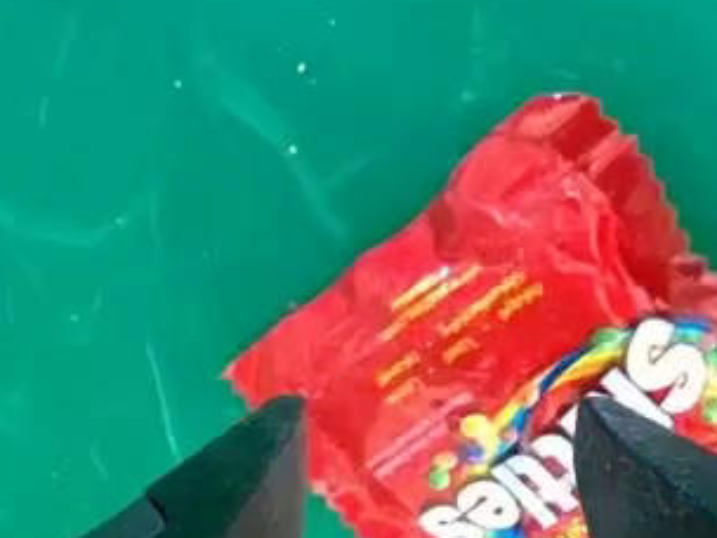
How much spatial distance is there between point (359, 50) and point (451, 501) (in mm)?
80

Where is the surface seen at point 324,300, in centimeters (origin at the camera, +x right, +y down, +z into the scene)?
(-0.6, 0.6, 14.1)

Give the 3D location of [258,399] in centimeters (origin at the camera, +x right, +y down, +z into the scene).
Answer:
(-1.9, 2.5, 14.7)

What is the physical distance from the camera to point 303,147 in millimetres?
139

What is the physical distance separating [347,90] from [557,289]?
0.162 ft

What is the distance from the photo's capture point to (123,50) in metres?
0.15

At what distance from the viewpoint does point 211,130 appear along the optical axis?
0.14m

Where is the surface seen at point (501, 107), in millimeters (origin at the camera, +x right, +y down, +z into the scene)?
(24, -27, 127)

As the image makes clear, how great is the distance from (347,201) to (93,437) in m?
0.08

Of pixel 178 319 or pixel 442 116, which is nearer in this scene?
pixel 442 116

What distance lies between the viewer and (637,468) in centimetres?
8.2

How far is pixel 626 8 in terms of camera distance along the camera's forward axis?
0.12 meters

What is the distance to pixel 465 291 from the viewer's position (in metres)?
0.13

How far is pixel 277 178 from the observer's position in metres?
0.14

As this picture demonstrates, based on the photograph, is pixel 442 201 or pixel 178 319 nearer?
pixel 442 201

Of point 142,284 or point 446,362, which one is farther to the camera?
point 142,284

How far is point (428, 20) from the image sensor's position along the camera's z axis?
129 mm

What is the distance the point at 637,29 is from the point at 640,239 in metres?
0.03

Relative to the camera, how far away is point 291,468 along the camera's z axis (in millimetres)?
91

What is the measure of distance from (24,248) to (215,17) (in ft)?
0.21
